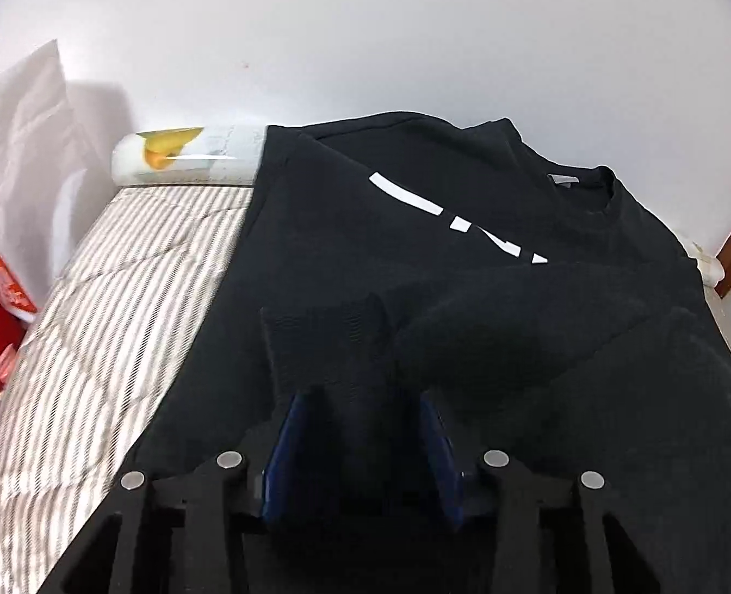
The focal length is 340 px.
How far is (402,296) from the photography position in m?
0.169

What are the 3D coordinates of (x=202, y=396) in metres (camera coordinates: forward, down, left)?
(0.124, 0.041, 0.068)

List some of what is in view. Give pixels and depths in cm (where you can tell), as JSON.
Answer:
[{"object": "striped mattress", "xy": [123, 314], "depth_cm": 16.3}, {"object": "black T-shirt", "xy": [476, 286], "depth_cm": 17.6}, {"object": "white plastic bag", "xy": [14, 140]}]

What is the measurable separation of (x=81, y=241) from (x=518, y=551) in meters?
0.315

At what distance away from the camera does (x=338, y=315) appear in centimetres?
15.3

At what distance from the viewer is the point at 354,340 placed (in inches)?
5.72

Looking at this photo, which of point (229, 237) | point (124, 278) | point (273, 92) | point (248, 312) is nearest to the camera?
point (248, 312)

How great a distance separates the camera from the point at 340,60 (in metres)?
0.239

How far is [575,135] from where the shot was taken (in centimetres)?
28.5

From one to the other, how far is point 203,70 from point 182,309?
22.6cm

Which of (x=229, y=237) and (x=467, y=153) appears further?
(x=467, y=153)

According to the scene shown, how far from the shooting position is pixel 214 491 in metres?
0.061

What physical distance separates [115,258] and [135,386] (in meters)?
0.109

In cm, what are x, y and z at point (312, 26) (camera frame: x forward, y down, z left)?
(21.5, -23.1, 4.4)

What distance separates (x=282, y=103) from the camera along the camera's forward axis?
26.3cm

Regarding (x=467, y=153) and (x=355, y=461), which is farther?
(x=467, y=153)

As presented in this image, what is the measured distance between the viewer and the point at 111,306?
165 millimetres

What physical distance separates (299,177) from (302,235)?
0.050 m
